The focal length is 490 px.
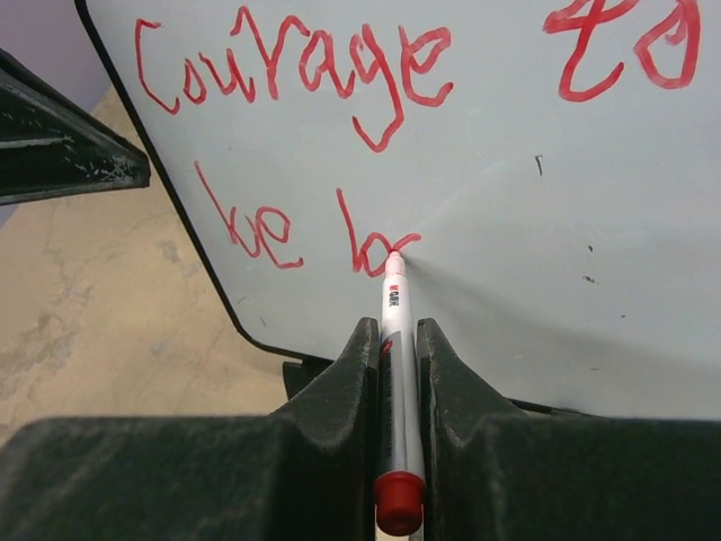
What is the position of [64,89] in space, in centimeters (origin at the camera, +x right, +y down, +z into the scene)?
(-36.2, -22.2, 63.5)

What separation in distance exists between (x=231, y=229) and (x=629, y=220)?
0.183 metres

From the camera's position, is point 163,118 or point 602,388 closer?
point 602,388

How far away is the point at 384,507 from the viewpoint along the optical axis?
0.081 metres

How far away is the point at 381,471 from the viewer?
8.7 centimetres

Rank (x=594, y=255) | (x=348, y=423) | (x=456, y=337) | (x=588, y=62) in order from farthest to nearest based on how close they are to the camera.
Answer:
1. (x=456, y=337)
2. (x=594, y=255)
3. (x=588, y=62)
4. (x=348, y=423)

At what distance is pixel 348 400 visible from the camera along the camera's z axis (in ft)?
0.278

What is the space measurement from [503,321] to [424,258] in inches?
1.70

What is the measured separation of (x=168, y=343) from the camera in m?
0.387

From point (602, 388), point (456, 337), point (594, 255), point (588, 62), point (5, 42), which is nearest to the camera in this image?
point (588, 62)

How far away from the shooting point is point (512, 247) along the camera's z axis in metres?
0.180

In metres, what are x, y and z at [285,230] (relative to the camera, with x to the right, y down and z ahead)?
(-0.035, -0.019, 0.236)

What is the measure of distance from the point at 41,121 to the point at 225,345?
18.9 cm

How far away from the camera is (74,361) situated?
1.391 ft

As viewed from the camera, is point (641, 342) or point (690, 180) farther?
point (641, 342)

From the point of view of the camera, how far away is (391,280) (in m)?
0.179

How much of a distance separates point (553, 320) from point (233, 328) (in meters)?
0.245

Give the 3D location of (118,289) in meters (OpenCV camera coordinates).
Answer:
(-0.211, 0.017, 0.448)

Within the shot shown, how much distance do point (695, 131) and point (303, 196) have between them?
0.148m

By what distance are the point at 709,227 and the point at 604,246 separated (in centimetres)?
3.2

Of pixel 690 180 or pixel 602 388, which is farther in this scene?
pixel 602 388

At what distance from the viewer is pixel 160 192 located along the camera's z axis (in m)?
0.495

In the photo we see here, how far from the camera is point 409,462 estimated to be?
8.6 centimetres
